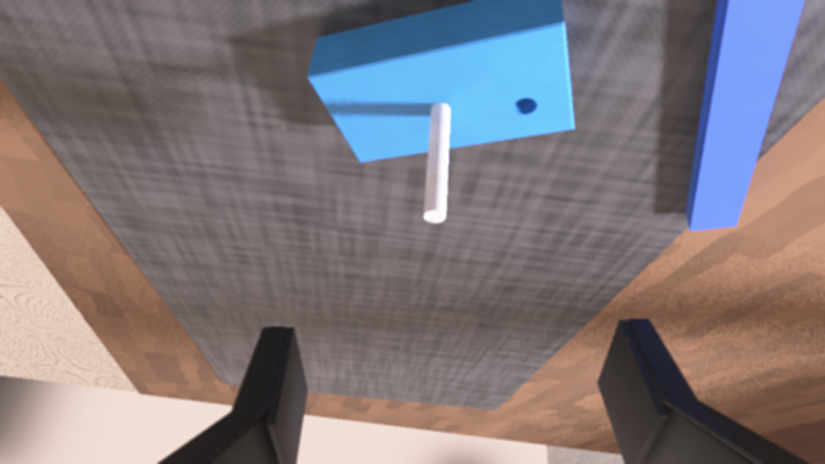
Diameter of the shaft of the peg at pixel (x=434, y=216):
0.5 cm
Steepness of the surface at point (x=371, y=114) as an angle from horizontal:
0 deg
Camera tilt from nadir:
59 deg
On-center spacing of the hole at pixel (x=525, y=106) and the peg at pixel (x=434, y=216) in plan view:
2.2 cm
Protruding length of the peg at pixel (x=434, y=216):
3.3 cm
